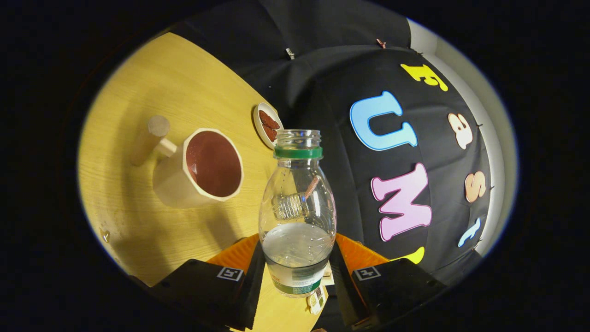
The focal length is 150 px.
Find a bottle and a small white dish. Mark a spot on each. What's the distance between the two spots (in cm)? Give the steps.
Bottle: pixel (297, 209), depth ≈ 9.2 cm
Small white dish: pixel (263, 106), depth ≈ 59.8 cm
Gap in the image plane ≈ 39.0 cm
Depth gap = 59.8 − 9.2 = 50.6 cm
Total distance = √(gap in the image plane² + depth gap²) = √(39.0² + 50.6²) = 63.9 cm
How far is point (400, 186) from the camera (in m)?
0.570
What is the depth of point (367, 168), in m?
0.620
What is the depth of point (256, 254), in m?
0.097
